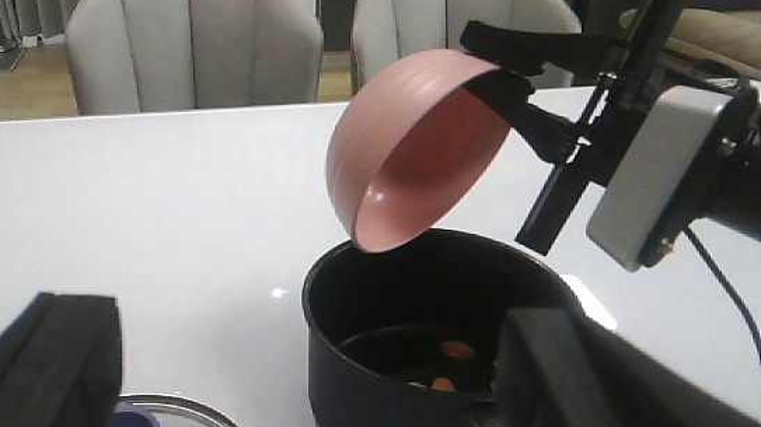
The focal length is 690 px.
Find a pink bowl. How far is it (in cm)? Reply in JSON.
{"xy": [419, 150], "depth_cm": 43.8}
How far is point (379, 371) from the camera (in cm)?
48.5
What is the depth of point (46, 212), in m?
0.69
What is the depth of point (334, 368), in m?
0.39
